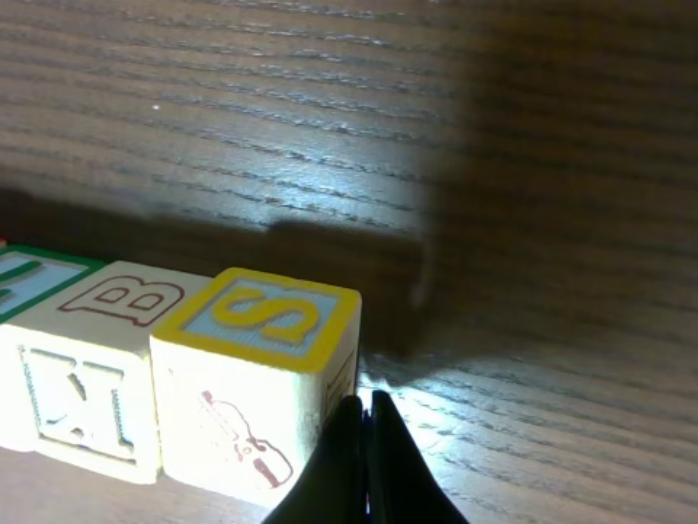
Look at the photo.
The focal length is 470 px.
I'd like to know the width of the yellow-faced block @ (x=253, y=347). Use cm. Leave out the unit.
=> 3.1
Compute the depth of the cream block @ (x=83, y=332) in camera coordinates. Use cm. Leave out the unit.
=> 8.2
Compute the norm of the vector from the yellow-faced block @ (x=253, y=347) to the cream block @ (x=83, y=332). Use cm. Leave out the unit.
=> 3.2
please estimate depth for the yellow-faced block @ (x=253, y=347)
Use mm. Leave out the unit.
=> 75
